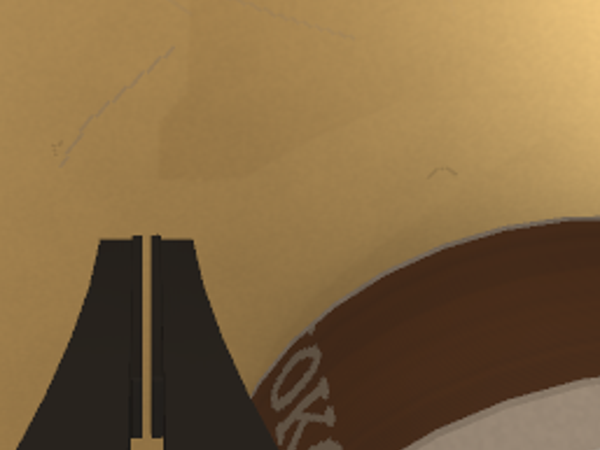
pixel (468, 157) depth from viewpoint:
13.7 cm
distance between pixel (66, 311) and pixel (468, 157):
5.2 cm
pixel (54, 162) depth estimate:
13.0 cm
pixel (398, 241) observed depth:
14.2 cm
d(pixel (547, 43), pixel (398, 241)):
3.0 cm
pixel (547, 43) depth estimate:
12.9 cm
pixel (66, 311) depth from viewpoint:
14.2 cm
